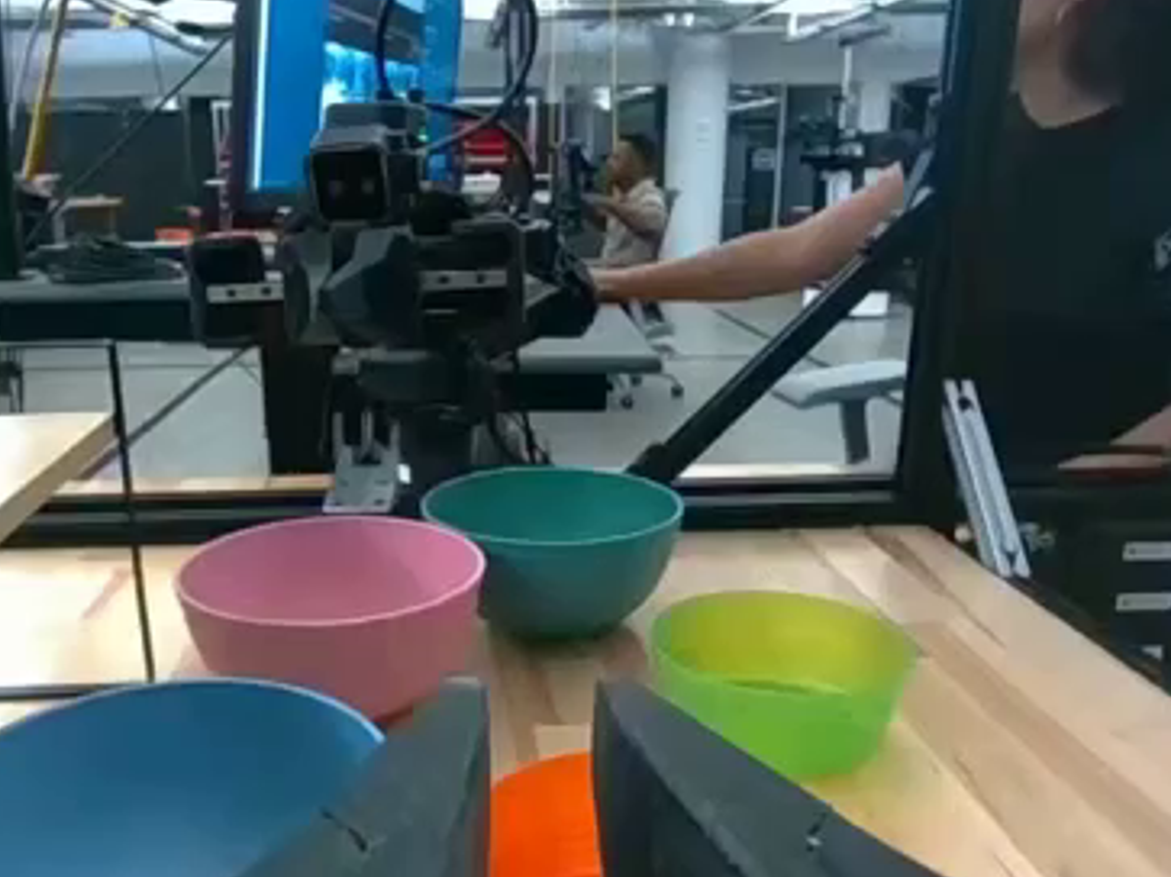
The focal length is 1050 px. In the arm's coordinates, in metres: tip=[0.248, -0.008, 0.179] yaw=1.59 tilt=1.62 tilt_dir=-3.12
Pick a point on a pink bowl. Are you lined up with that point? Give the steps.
Pink bowl: at (304, 630)
Spot straight below the gripper: below the image
Error right in the image ~ -0.075 m
Error up in the image ~ 0.311 m
Image right, in the arm's axes = (cos(yaw), sin(yaw)) = (cos(1.59), sin(1.59)) = (-0.019, 1.000)
Image up, in the arm's axes = (-sin(yaw), cos(yaw)) = (-1.000, -0.019)
Move = error right * image right + error up * image up = -0.075 * (-0.019, 1.000) + 0.311 * (-1.000, -0.019) = (-0.310, -0.081) m
Goal = tip + move = (0.248, -0.008) + (-0.310, -0.081) = (-0.062, -0.089) m
Distance to move = sqrt((-0.310)**2 + (-0.081)**2) = 0.320 m
Lined up (within 0.02 m)? 0.320 >= 0.02, so no
